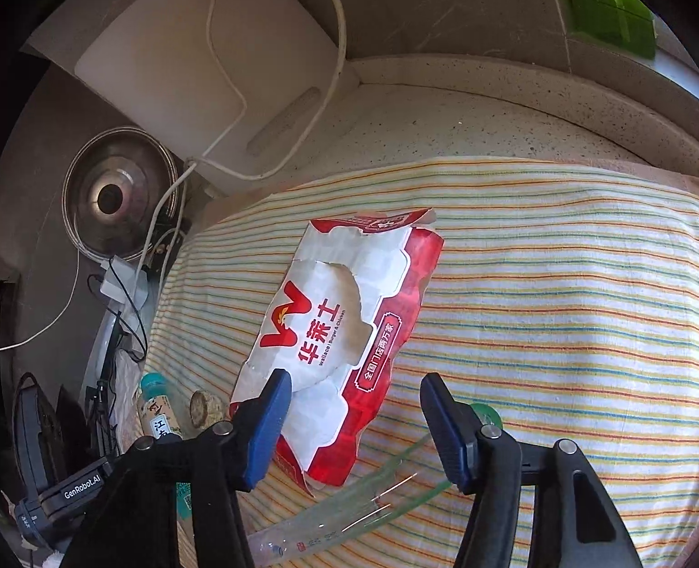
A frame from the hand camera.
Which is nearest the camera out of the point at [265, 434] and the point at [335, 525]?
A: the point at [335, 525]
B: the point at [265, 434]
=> B
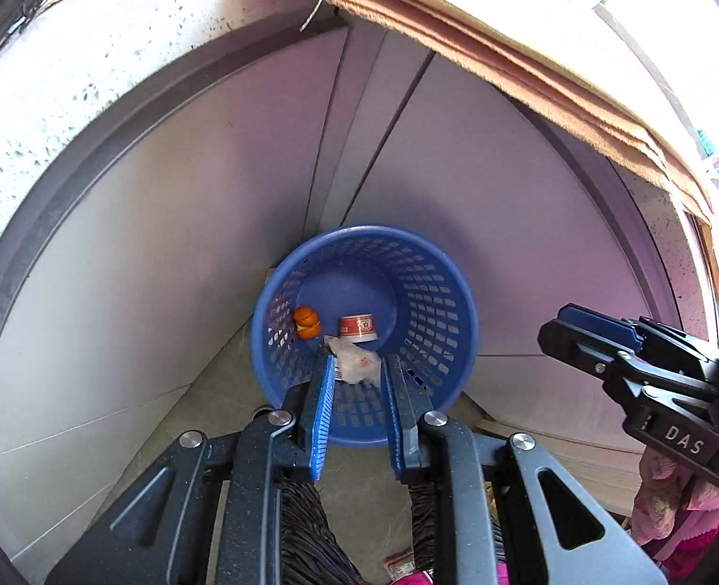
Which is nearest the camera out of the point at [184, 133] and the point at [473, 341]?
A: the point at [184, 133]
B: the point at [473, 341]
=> A
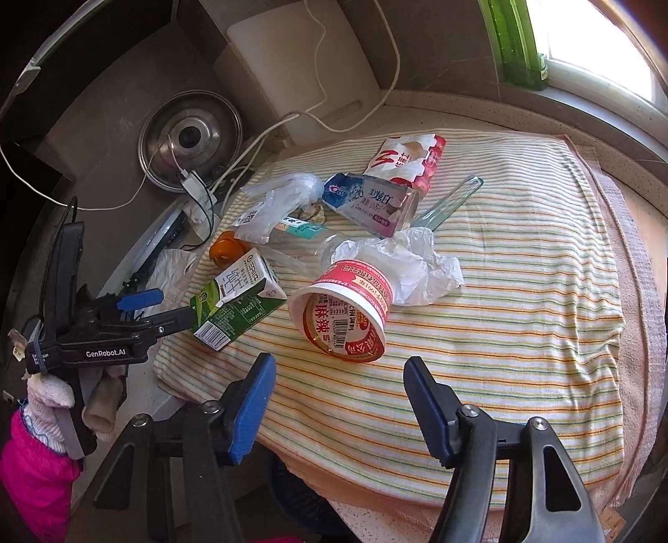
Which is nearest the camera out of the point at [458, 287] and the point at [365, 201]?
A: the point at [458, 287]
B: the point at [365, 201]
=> A
